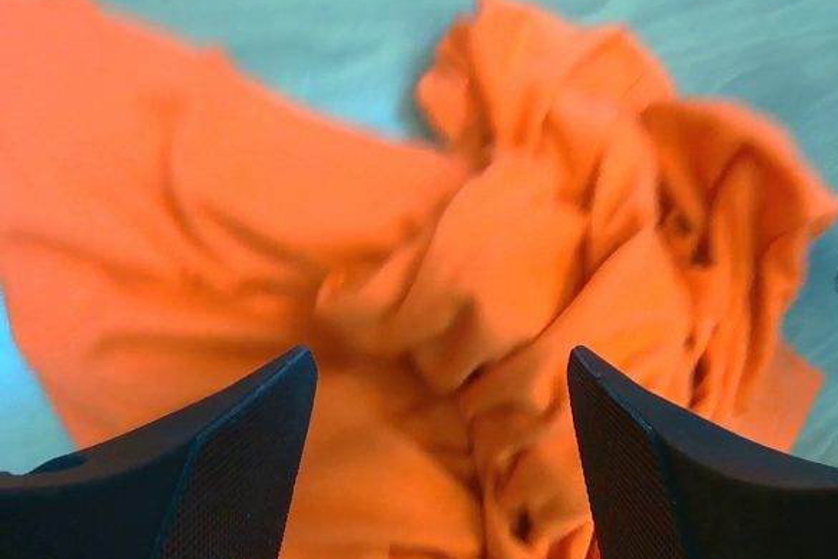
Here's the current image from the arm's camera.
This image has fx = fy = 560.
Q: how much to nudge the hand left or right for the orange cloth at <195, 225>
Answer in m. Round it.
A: 0.08 meters left to line up with the orange cloth at <195, 225>.
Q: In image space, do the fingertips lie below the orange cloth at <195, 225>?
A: Yes.
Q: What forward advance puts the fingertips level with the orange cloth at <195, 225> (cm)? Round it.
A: Roughly 5 centimeters.
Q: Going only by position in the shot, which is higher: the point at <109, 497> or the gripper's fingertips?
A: The gripper's fingertips are higher in the shot.
